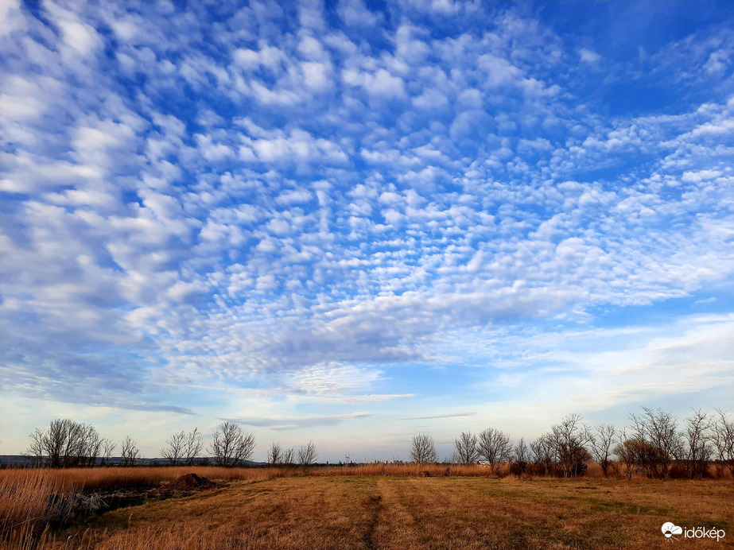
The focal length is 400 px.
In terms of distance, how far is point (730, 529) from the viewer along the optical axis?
14.3 metres

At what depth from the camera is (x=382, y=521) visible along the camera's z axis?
18391mm

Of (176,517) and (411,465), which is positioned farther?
(411,465)

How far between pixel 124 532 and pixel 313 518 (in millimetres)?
7926

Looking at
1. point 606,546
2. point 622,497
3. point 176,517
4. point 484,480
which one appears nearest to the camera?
point 606,546

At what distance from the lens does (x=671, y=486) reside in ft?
100

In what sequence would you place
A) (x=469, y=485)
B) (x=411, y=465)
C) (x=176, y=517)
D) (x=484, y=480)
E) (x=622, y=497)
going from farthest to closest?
(x=411, y=465) → (x=484, y=480) → (x=469, y=485) → (x=622, y=497) → (x=176, y=517)

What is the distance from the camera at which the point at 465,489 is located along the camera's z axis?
106ft

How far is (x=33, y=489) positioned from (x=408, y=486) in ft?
97.1

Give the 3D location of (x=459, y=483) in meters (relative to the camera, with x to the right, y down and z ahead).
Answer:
(9.06, 20.51, 38.97)

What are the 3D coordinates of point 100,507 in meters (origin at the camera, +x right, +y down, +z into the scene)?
(-15.42, 13.47, 22.97)

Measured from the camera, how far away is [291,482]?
41.9m

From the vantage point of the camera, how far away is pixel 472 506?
2148 centimetres

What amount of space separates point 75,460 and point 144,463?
1445cm

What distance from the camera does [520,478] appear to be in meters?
46.8

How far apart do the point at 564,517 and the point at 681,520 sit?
437 centimetres

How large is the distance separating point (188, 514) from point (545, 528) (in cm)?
1748

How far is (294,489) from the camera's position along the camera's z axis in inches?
1271

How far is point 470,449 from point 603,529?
67.2 m

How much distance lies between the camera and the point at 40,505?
1428 cm

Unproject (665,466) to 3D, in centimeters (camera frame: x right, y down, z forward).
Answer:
(3056, 1968, 4066)

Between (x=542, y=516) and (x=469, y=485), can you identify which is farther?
(x=469, y=485)

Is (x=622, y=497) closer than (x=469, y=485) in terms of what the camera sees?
Yes
